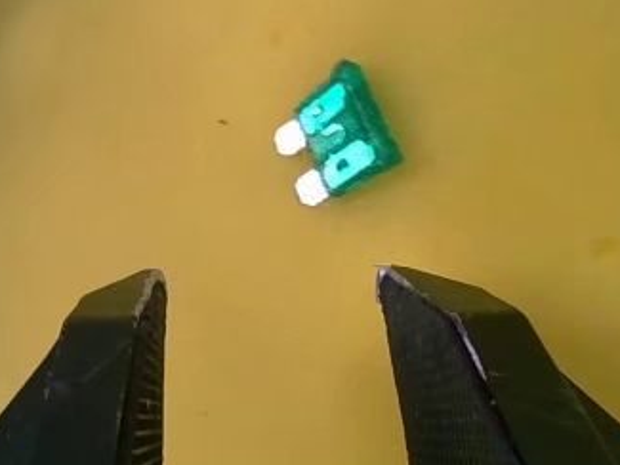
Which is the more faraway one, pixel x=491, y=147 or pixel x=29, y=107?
pixel x=29, y=107

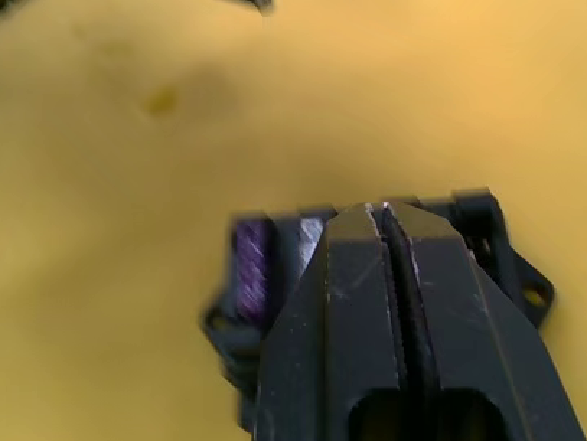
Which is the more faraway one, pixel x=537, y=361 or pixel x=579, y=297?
pixel x=579, y=297

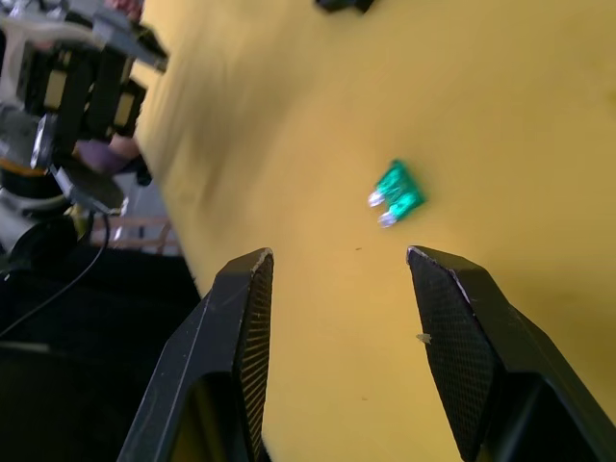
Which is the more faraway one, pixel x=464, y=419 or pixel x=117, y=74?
pixel x=117, y=74

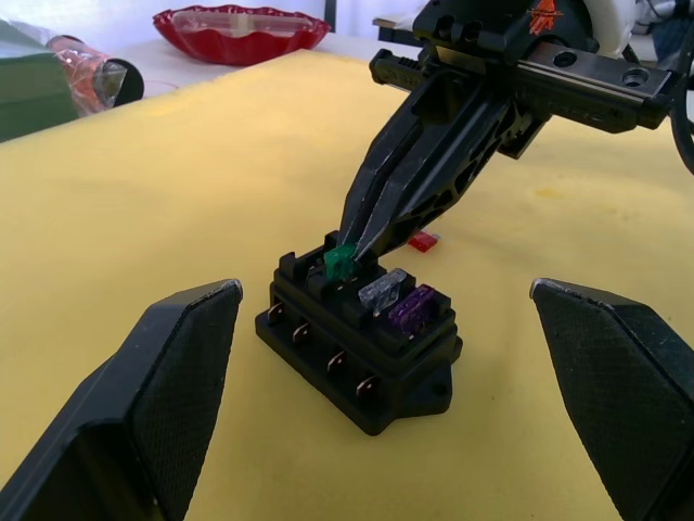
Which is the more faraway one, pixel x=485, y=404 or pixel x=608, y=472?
pixel x=485, y=404

